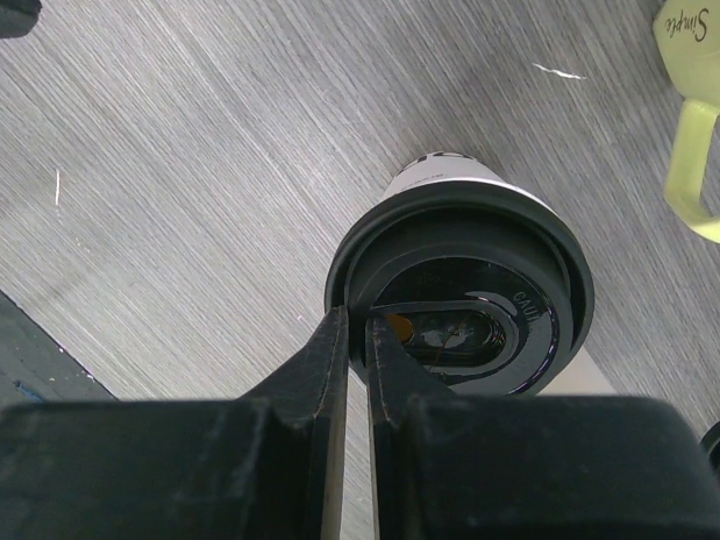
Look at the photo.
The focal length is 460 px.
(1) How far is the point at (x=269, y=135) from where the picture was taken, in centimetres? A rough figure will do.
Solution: 25 cm
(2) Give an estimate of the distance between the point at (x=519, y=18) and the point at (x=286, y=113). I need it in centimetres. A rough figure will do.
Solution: 12 cm
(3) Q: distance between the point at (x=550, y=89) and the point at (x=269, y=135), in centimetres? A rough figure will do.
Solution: 15 cm
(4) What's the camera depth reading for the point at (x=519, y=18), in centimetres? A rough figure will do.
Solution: 21 cm
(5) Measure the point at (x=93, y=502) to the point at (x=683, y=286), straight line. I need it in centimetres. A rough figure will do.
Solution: 30 cm
